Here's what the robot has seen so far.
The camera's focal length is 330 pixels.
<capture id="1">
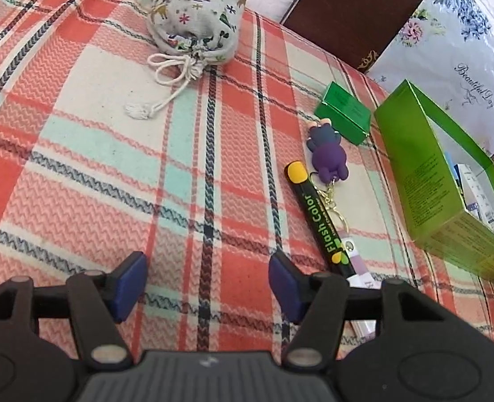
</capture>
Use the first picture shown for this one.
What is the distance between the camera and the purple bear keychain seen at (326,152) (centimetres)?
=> It's roughly 26.9 centimetres from the lens.
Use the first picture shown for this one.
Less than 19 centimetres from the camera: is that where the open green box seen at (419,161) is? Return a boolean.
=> false
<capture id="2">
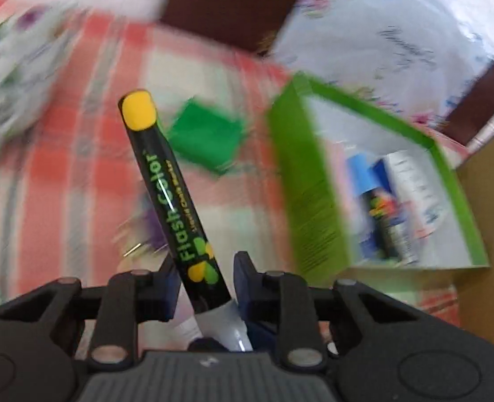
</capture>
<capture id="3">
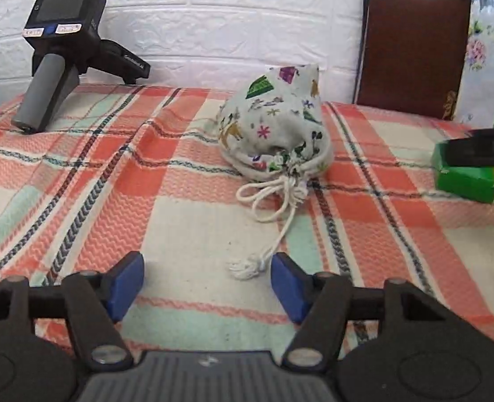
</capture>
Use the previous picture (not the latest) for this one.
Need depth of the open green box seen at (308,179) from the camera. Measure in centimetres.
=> About 27.4 centimetres.
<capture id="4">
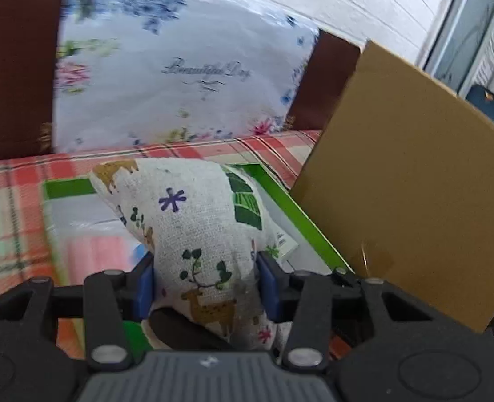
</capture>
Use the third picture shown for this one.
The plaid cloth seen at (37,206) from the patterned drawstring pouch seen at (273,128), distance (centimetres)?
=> I get 16.5 centimetres.
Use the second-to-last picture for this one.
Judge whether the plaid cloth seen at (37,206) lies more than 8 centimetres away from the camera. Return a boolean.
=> true
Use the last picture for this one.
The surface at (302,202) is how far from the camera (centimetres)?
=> Its depth is about 43.1 centimetres.
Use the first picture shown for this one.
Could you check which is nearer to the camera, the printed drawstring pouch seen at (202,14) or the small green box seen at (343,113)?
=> The printed drawstring pouch is in front.
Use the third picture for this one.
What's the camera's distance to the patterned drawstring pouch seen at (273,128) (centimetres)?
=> Around 20.5 centimetres.
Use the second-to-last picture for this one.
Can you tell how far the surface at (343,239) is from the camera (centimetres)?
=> The depth is 19.2 centimetres.
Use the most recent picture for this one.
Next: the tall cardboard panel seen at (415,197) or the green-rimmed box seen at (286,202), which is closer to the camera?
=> Closer: the tall cardboard panel
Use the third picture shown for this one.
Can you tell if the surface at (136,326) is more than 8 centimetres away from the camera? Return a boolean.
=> true
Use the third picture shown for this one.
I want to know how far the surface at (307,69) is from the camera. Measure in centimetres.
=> It's about 26.9 centimetres away.
